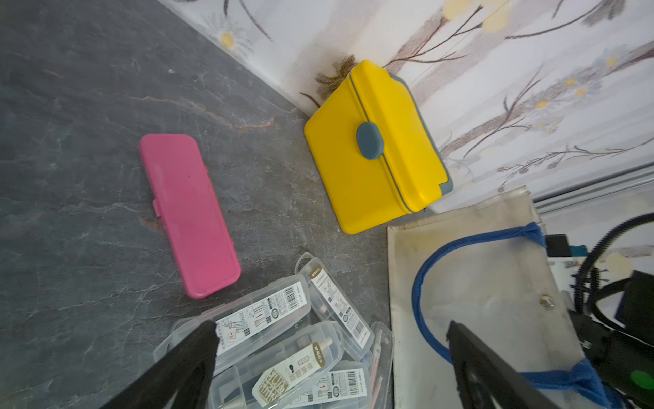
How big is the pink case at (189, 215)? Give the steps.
Physical span: about 15.3 cm
Edge pixels: (161, 134), (216, 290)
Span in pixels = sqrt((216 - 161)^2 + (290 - 134)^2) = 165 px
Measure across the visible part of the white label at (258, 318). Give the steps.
Physical span: about 2.3 cm
Edge pixels: (250, 305), (264, 328)
Span in pixels = sqrt((264 - 250)^2 + (328 - 305)^2) = 27 px
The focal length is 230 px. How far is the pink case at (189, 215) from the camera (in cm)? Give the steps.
Distance = focal length * physical span / span in pixels = 230 * 15.3 / 165 = 21.3 cm
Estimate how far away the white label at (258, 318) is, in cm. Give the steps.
Distance = focal length * physical span / span in pixels = 230 * 2.3 / 27 = 19.6 cm
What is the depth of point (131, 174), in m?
0.212
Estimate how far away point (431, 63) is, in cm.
39.4
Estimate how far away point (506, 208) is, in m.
0.325
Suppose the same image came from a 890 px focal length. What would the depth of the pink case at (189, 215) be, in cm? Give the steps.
Distance = focal length * physical span / span in pixels = 890 * 15.3 / 165 = 82.5 cm
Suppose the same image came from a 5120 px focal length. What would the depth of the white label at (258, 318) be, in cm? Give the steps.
Distance = focal length * physical span / span in pixels = 5120 * 2.3 / 27 = 436.1 cm
